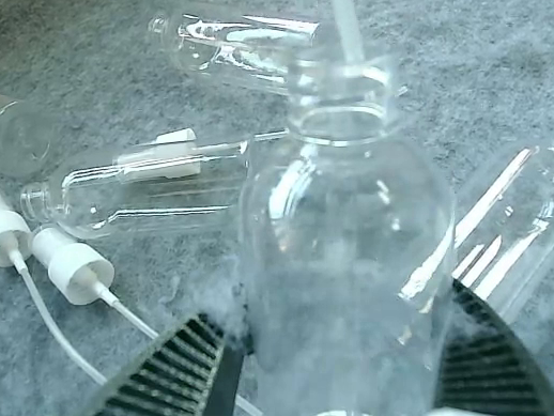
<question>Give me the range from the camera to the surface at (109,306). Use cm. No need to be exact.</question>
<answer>That's 21 centimetres.</answer>
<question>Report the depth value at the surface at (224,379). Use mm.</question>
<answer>It's roughly 106 millimetres from the lens.</answer>
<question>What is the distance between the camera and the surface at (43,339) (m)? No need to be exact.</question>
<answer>I'd estimate 0.21 metres.</answer>
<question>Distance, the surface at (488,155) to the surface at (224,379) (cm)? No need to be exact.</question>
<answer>The distance is about 17 centimetres.</answer>
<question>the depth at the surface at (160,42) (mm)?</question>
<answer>About 320 millimetres from the camera.</answer>
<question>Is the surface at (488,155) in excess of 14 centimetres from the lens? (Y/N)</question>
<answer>Y.</answer>
